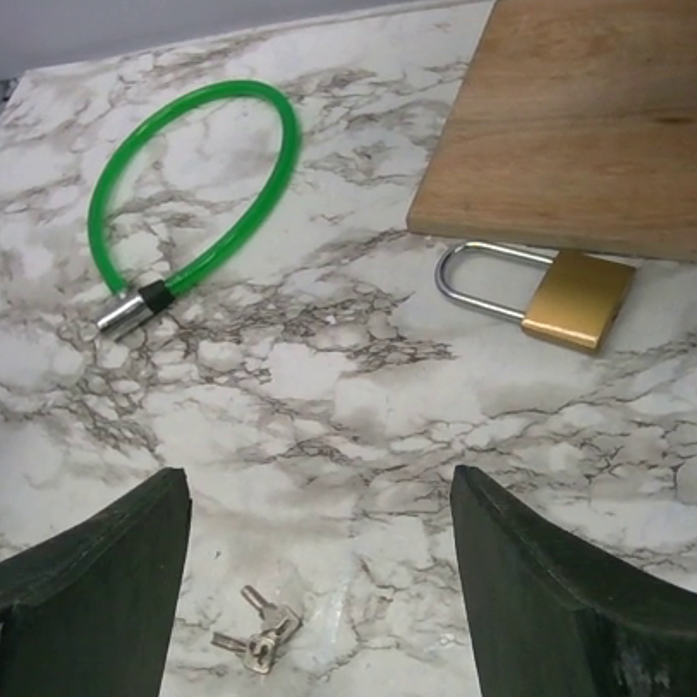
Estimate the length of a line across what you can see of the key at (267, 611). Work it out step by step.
Real size ~ 3.9 cm
Edge pixels: (242, 590), (293, 634)
Size in the image = sqrt((293 - 242)**2 + (634 - 590)**2) = 67 px
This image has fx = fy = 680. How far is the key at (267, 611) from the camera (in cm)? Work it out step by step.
Depth = focal length * real size / size in the image = 680 * 3.9 / 67 = 39.6 cm
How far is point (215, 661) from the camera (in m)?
0.375
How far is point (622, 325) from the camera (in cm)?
38.2
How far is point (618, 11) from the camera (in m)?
0.472
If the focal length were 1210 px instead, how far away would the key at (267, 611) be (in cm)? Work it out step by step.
Depth = focal length * real size / size in the image = 1210 * 3.9 / 67 = 70.4 cm
